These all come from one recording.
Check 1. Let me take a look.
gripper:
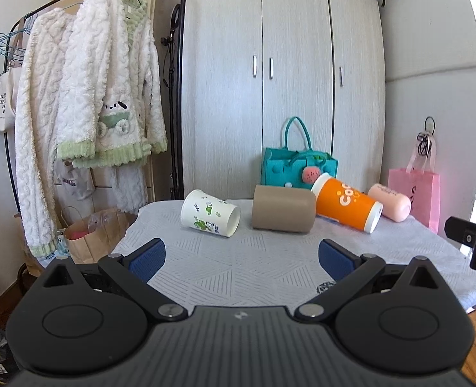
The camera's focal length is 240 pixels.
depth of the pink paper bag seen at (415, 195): 32.8 in.
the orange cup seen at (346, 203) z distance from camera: 15.9 in.
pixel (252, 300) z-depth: 9.7 in.
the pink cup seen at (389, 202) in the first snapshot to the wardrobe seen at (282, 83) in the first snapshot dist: 29.2 in.
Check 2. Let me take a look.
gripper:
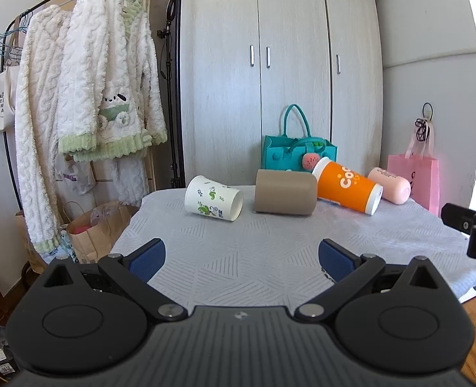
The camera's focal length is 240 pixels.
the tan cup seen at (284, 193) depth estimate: 15.3 in.
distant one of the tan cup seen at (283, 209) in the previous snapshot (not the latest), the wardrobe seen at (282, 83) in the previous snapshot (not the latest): The wardrobe.
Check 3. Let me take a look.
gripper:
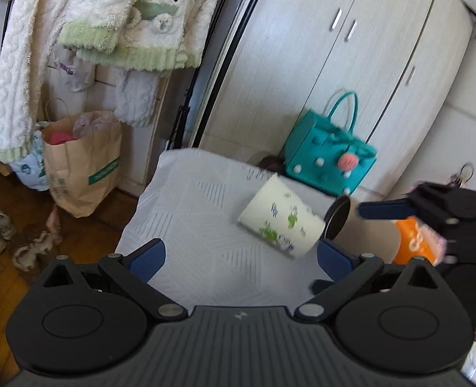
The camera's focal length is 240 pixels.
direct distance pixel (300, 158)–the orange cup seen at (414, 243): 20.0 in.
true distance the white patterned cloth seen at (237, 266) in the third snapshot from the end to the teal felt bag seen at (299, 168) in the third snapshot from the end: 25.0 in.
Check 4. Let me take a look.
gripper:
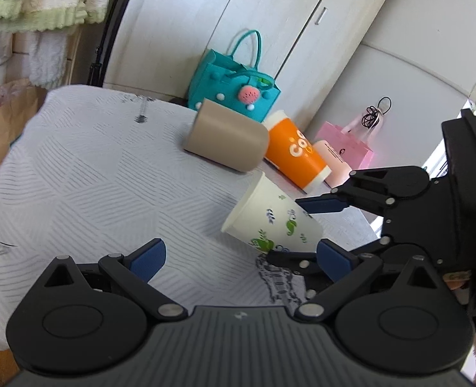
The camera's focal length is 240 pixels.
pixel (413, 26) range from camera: 26.8 in.
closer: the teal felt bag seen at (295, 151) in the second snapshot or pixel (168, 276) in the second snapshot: Pixel (168, 276) in the second snapshot.
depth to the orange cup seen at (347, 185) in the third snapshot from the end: 16.2 in.
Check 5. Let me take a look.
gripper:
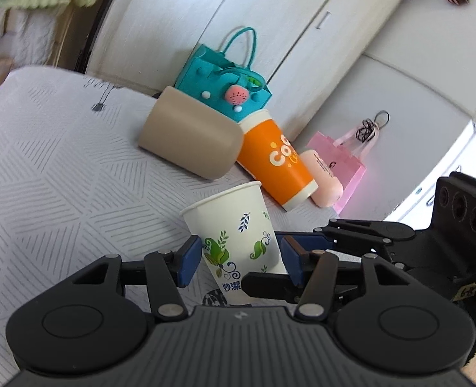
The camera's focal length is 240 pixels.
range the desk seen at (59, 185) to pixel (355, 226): 10.3 in.
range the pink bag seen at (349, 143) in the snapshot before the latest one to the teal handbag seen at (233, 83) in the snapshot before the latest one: 22.3 in.
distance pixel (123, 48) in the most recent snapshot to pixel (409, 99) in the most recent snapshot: 43.6 in.
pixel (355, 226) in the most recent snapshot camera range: 7.8 in.
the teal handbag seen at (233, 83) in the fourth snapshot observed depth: 28.8 in.
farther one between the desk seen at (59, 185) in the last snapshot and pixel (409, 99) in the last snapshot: Pixel (409, 99) in the last snapshot.
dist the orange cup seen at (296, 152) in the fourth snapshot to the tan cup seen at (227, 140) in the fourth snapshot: 5.0 in.
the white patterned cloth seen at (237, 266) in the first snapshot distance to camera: 12.2 in.
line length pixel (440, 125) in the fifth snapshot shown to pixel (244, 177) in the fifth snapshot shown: 31.5 in.
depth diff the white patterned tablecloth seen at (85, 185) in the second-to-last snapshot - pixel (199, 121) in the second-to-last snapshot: -3.1 in.
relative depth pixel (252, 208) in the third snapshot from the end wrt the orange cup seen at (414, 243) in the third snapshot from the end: -2.4 in.
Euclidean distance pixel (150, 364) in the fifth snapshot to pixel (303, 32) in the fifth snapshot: 42.0 in.
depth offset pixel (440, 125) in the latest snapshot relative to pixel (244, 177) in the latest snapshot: 10.6 in.
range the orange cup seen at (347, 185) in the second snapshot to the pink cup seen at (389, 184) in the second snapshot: 5.1 in.
